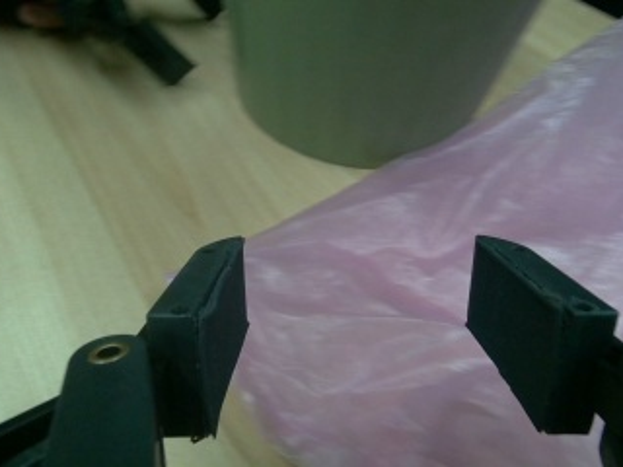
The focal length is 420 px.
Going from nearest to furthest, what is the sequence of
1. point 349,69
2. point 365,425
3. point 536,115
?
point 365,425 → point 349,69 → point 536,115

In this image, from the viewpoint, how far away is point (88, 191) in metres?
0.220

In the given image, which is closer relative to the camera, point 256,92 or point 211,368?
point 211,368

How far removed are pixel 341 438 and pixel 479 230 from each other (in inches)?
5.09

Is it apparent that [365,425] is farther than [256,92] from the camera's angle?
No

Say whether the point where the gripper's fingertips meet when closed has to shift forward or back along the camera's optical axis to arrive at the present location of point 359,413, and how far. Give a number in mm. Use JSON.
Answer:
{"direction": "forward", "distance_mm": 50}

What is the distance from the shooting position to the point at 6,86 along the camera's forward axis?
0.268 meters

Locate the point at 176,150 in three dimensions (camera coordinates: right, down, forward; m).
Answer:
(-0.077, -0.047, 0.244)

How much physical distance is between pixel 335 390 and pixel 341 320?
3.1 cm

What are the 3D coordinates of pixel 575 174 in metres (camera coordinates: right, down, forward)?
(0.154, -0.035, 0.242)

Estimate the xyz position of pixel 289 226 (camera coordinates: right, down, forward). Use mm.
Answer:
(-11, -4, 217)

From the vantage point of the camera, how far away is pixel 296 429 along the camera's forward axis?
0.156 meters

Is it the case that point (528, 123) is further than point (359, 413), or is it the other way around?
point (528, 123)

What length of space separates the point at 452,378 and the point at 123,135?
0.218 m

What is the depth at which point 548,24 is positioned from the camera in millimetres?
404

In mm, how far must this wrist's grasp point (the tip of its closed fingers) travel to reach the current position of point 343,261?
95

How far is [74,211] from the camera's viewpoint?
211 millimetres

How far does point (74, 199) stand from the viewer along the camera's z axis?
0.216 m

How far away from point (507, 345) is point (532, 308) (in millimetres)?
13

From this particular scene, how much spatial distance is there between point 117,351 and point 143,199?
169mm

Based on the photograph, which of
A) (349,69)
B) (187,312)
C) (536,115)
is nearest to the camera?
(187,312)

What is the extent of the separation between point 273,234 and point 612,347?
0.533 feet

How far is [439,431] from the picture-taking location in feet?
0.524

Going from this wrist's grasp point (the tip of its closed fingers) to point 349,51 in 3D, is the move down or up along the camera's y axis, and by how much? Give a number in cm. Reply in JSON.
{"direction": "up", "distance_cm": 9.0}

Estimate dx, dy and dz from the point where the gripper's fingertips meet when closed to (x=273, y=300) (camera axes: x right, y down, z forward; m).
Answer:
(-0.028, 0.023, 0.078)

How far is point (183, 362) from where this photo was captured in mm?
67

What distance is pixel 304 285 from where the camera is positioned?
7.74 inches
